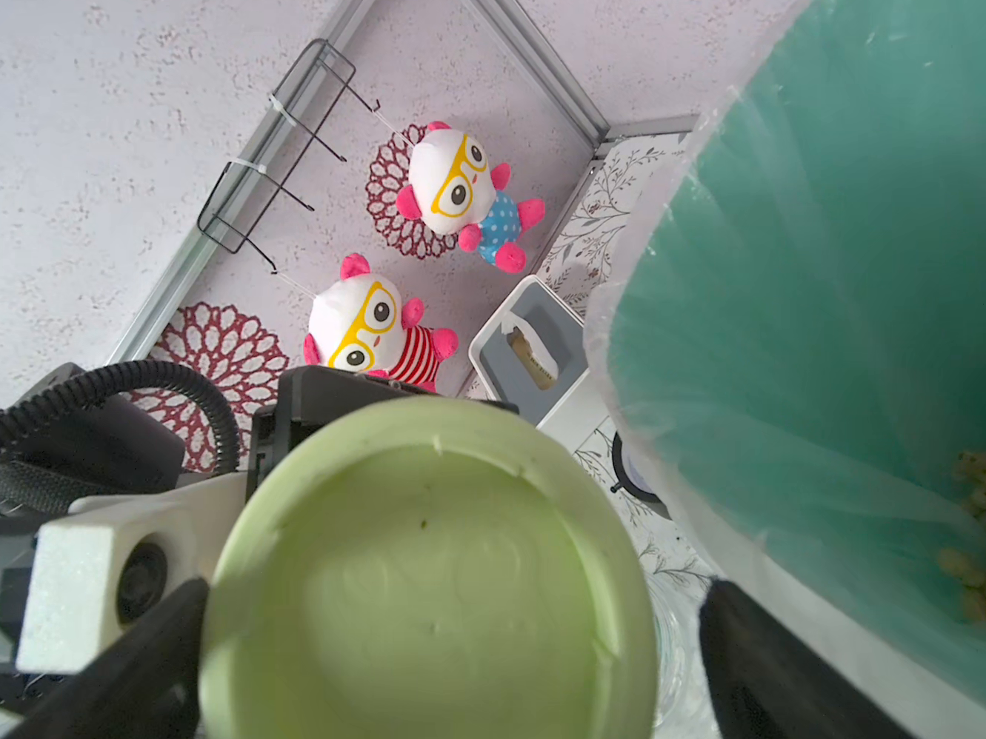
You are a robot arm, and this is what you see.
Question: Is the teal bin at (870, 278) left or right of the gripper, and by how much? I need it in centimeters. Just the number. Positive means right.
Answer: +18.2

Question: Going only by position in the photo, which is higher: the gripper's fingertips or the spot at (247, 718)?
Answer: the gripper's fingertips

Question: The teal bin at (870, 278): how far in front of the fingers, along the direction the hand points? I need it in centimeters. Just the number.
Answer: 14.7

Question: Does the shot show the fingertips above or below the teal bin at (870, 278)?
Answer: below

